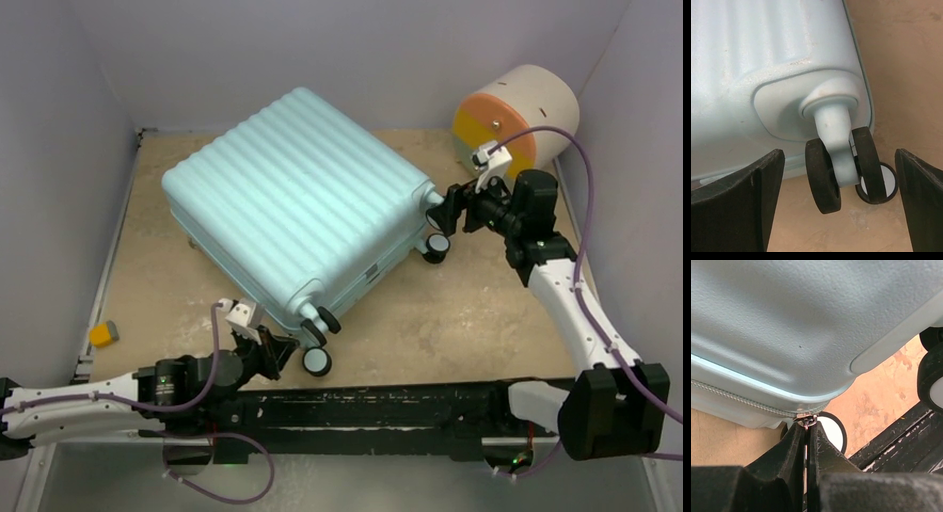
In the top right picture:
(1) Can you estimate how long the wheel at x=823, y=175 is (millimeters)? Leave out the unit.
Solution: 50
